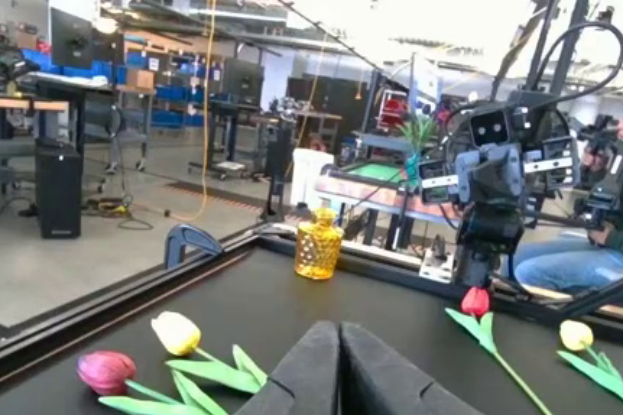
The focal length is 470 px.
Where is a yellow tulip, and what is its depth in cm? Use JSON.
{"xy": [177, 331], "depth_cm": 43.9}
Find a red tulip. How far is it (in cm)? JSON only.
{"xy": [107, 368], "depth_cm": 36.4}
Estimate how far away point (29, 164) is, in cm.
391.0
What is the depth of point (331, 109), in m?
4.69
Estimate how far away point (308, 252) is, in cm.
70.1
